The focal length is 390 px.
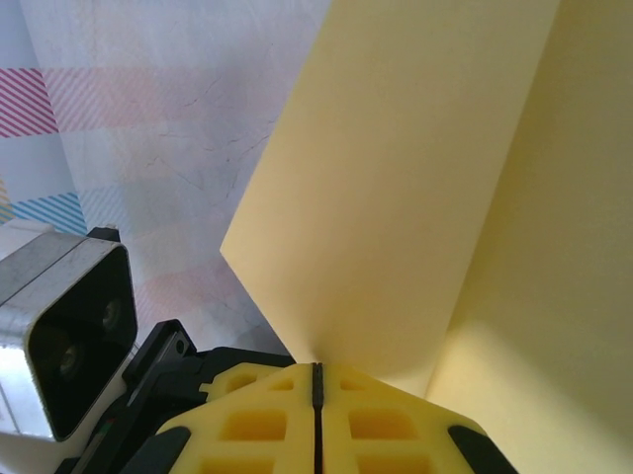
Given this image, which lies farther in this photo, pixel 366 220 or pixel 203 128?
pixel 203 128

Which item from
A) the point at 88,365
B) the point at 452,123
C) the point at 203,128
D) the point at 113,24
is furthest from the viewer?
the point at 113,24

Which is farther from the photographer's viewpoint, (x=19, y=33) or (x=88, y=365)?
(x=19, y=33)

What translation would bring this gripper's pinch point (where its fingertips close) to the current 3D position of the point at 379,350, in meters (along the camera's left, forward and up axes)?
(-0.017, 0.011, 0.005)

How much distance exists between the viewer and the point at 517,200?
8.1cm

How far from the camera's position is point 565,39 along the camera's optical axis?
0.221ft

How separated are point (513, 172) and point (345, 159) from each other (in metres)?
0.036

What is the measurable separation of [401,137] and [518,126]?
2.3 cm

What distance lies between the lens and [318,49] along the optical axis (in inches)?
3.60

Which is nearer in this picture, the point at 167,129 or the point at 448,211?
the point at 448,211

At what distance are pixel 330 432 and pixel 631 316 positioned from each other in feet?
0.195

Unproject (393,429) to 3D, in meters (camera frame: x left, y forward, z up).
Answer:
(-0.015, 0.070, -0.034)

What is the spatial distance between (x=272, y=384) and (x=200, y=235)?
16.0cm

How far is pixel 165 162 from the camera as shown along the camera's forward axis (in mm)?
234

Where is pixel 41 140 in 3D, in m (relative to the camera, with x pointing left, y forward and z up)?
(0.375, 0.533, 0.136)

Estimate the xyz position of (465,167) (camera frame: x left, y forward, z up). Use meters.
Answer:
(-0.033, 0.084, 0.016)

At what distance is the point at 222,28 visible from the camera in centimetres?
14.9

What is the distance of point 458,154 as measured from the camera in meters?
0.084

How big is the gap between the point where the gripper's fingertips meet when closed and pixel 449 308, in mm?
38

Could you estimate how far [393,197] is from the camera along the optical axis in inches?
3.57

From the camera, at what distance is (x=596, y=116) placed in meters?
0.067

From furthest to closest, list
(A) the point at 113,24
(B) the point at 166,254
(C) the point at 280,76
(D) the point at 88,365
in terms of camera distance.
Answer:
(B) the point at 166,254 → (A) the point at 113,24 → (C) the point at 280,76 → (D) the point at 88,365

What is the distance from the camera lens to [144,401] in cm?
13.2

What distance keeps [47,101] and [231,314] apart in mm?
502

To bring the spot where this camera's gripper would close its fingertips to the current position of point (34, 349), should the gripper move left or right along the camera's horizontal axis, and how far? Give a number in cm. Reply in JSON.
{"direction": "left", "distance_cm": 6.4}

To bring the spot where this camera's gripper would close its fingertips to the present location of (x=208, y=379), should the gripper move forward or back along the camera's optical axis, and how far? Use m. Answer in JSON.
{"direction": "forward", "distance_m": 0.046}

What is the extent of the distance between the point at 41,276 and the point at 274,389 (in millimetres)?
66
